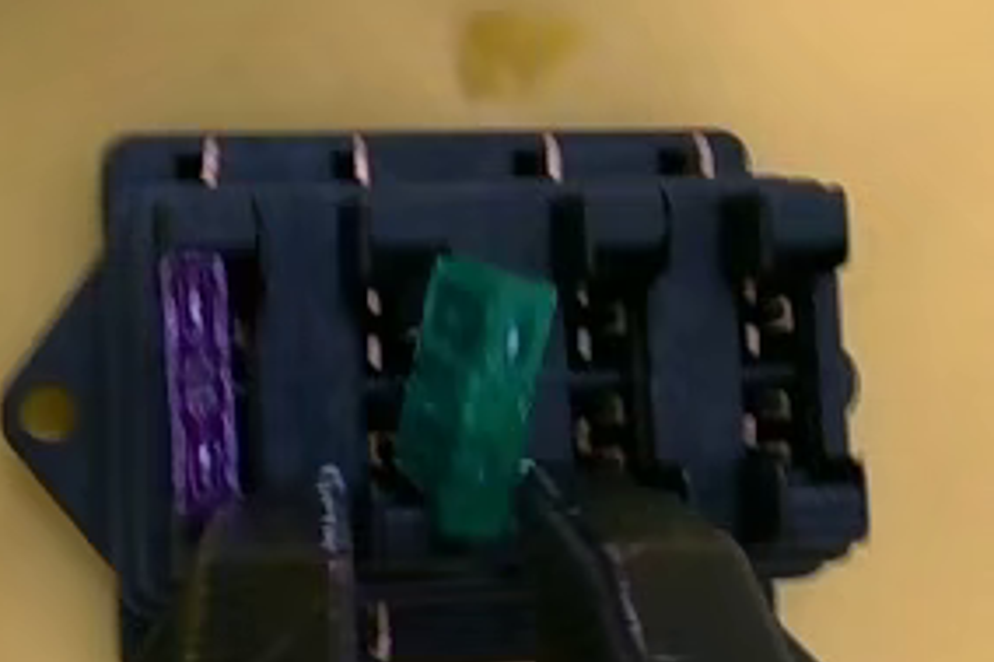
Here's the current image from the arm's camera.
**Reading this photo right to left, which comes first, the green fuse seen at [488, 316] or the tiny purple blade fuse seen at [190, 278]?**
The green fuse.

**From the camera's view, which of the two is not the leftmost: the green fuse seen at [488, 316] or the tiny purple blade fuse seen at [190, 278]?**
The green fuse.

